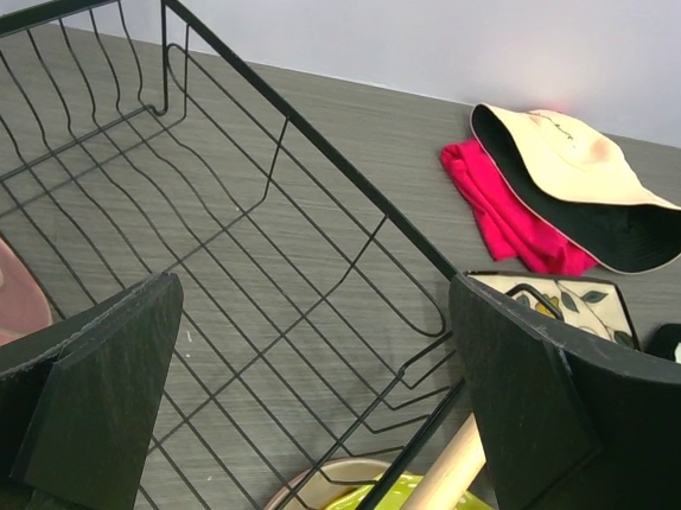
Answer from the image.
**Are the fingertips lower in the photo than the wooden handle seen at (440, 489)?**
No.

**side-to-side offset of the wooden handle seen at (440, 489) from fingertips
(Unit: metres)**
Best guess: 0.058 m right.

